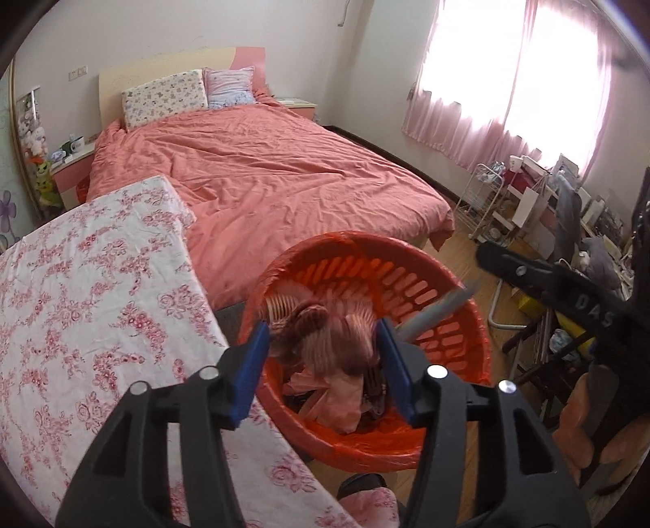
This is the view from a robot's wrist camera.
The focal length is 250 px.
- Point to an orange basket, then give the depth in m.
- (467, 325), 0.268 m
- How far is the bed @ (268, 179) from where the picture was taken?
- 0.877 m
